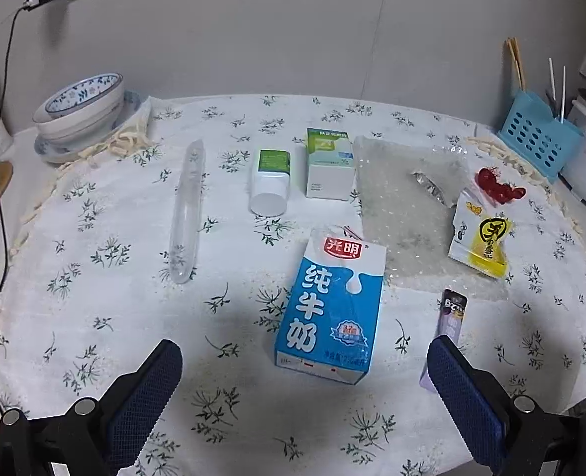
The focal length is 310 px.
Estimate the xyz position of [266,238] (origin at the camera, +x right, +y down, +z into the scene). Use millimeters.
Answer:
(-26, 0, 296)

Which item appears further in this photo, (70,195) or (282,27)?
(282,27)

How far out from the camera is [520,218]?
1.181 ft

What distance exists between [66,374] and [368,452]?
0.252 meters

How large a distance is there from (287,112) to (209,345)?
36.8 cm

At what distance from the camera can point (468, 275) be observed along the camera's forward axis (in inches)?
11.25

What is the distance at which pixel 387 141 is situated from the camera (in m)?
0.428

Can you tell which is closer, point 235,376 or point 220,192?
point 235,376

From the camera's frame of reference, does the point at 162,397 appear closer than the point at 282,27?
Yes

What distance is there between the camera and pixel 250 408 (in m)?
0.196

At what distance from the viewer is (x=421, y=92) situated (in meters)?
0.498

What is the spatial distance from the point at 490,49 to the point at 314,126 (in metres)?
0.392

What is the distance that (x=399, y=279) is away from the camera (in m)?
0.276

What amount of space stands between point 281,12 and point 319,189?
1.009 feet

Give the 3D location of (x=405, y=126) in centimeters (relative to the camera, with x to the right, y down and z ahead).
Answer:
(18.9, -19.3, 47.2)

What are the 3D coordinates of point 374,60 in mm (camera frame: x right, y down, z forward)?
(137, -309, 452)

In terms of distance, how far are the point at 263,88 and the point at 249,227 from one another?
30.6cm

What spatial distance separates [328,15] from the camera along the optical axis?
38.7 cm

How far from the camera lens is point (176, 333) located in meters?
0.227

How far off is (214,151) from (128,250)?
174 mm

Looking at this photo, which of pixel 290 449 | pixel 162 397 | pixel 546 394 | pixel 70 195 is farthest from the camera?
pixel 70 195

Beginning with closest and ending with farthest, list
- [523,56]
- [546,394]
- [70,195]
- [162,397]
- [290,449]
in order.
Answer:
[162,397], [290,449], [546,394], [70,195], [523,56]

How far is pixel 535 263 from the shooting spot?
1.010 ft
